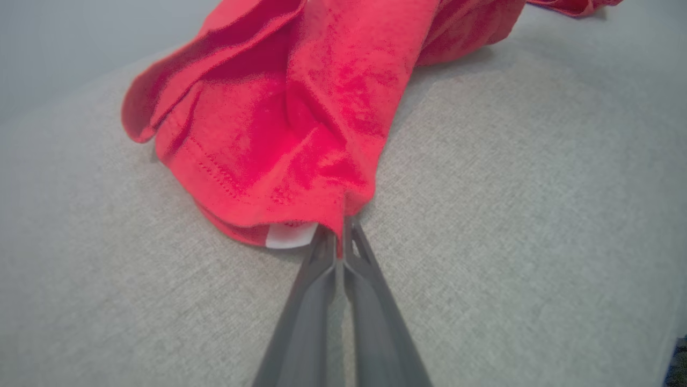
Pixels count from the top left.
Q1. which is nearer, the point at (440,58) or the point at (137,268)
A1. The point at (137,268)

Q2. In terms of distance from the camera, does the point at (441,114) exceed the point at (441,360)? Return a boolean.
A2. True

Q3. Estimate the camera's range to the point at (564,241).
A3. 129 millimeters

